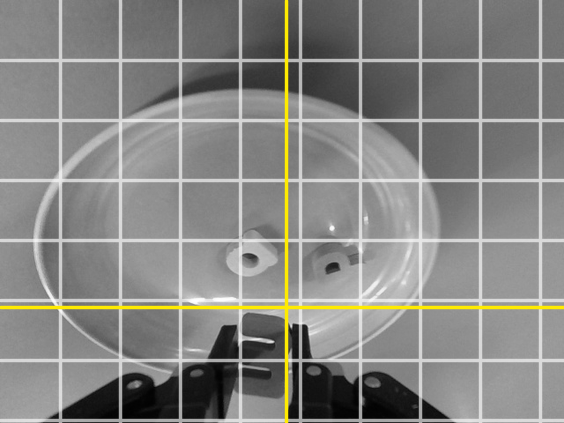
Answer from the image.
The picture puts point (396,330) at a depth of 10.5 in.
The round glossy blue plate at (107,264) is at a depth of 7.1 in.
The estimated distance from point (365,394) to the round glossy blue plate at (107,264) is 5.7 in.
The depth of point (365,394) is 4.1 in.
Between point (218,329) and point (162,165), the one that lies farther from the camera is point (218,329).
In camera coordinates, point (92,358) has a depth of 9.7 in.
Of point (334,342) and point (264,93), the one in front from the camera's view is point (264,93).
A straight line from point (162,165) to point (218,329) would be 4.8 in long.
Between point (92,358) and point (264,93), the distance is 9.1 in.
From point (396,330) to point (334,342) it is 2.5 in.
